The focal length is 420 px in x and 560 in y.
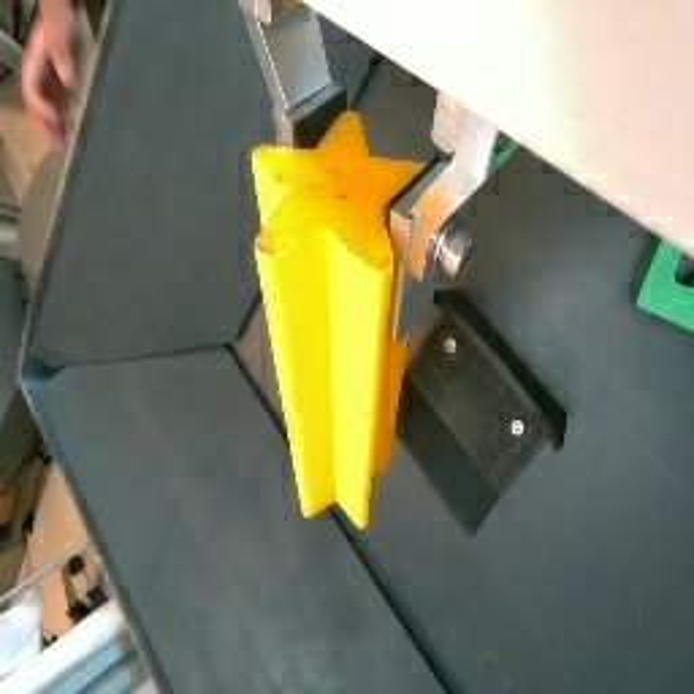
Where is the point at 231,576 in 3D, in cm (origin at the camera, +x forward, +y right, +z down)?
(43.6, -11.1, 17.8)

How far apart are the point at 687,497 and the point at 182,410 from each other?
477 mm

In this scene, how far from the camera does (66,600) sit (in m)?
2.020

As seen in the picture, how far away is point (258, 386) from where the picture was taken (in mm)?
507

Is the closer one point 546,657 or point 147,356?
point 546,657

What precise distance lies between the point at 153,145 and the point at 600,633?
0.516 m

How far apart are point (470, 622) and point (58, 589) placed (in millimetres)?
2364

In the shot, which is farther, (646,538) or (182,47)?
(182,47)

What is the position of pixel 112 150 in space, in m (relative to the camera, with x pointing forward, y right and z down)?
(0.410, -0.221, -0.144)

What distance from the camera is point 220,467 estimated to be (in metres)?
0.473

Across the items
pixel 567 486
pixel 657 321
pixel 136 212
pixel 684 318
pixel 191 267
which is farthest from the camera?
pixel 191 267

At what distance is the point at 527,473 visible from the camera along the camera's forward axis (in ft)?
1.190

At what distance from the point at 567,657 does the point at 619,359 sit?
196mm

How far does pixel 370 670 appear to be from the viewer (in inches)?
16.16

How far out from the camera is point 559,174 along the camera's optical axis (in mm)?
332

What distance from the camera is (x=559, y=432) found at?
297 mm

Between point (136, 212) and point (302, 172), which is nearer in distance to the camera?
point (302, 172)

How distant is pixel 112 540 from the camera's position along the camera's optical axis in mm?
444

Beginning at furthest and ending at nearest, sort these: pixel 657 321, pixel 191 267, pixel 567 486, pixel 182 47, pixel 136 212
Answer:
pixel 191 267 > pixel 136 212 > pixel 182 47 > pixel 567 486 > pixel 657 321

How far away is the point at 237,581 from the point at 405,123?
1.242 ft

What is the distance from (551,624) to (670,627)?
0.083 m

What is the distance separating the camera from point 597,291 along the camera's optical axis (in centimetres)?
32.6

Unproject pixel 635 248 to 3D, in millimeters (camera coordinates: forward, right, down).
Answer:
(312, 221, -55)
